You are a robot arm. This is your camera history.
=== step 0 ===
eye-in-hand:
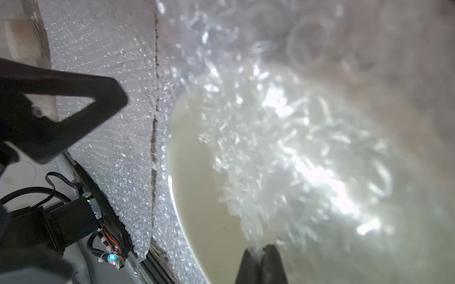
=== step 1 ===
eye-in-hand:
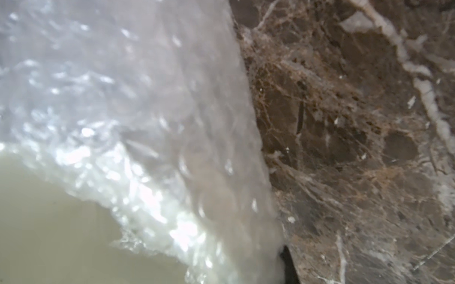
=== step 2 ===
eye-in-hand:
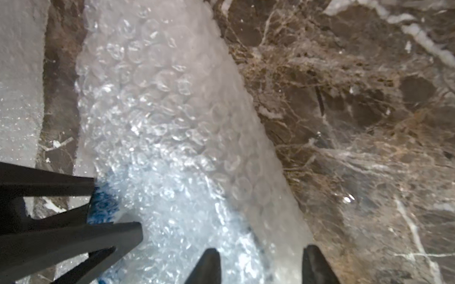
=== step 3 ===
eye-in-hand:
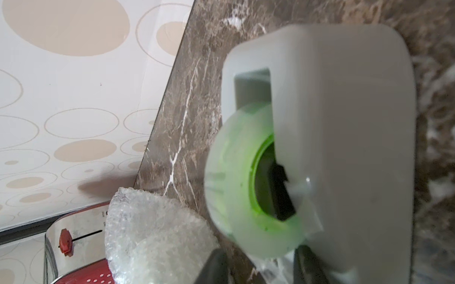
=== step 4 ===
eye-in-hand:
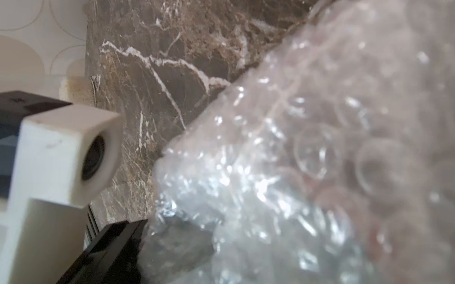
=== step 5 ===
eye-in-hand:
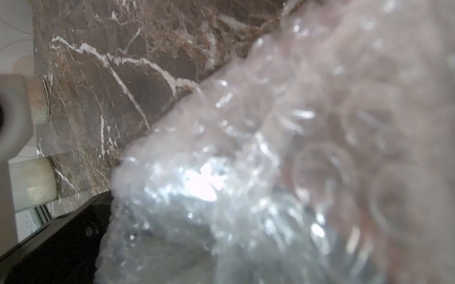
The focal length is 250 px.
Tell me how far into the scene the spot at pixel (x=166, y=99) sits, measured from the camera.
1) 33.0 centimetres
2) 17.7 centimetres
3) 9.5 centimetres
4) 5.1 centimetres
2
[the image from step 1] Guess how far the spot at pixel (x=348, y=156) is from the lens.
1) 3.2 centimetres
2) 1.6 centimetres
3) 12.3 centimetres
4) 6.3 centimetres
3
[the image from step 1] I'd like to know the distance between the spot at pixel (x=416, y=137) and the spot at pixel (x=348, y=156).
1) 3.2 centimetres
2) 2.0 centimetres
1
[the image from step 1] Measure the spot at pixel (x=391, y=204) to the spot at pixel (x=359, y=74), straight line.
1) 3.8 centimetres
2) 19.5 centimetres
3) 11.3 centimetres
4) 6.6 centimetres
4
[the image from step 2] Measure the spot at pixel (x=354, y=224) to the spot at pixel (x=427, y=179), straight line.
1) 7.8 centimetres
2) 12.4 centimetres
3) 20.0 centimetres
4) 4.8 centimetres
4
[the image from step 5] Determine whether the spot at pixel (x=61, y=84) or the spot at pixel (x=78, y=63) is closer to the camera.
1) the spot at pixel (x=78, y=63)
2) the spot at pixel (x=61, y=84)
1
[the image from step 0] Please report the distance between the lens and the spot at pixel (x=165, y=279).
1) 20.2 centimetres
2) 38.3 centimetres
2
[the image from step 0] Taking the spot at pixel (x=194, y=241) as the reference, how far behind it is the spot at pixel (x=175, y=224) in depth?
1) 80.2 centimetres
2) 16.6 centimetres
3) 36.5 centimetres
2
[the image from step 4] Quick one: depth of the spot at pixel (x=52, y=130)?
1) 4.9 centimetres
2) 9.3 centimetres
2
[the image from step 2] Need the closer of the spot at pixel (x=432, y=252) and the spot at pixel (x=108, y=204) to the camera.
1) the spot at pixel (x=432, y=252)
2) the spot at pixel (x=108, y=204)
1
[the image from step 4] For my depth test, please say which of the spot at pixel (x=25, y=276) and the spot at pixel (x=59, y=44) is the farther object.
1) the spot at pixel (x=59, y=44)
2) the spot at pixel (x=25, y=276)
1
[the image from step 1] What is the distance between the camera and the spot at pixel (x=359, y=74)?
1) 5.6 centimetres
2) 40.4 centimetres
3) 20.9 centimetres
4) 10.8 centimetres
4
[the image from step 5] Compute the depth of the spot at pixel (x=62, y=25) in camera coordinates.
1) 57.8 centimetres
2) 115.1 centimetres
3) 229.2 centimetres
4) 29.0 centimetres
4
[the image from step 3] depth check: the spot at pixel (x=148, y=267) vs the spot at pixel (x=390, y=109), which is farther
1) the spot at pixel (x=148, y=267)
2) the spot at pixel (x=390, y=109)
1
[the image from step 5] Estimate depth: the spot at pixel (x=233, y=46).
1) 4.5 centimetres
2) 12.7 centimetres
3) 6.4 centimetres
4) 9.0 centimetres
2
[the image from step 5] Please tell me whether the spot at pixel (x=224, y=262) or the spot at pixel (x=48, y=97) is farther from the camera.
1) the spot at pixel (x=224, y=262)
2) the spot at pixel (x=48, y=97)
2
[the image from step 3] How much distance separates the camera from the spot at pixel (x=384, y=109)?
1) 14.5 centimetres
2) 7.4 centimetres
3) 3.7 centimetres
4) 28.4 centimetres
2
